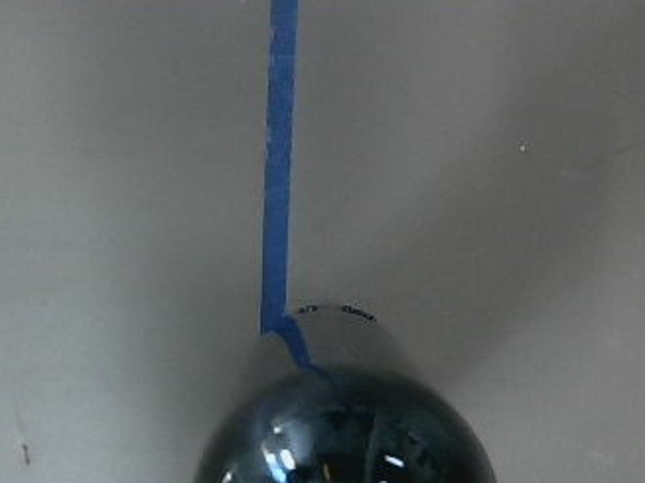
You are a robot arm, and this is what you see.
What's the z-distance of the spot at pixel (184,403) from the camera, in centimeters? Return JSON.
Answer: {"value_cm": 36.7}
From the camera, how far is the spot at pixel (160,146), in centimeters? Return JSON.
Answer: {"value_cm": 36.0}
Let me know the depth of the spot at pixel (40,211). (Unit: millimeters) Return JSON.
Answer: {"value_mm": 366}
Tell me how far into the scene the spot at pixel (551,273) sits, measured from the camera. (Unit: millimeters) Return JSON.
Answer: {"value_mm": 351}
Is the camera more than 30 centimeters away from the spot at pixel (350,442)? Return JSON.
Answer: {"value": false}
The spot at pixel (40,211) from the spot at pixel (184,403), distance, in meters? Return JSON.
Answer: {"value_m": 0.097}
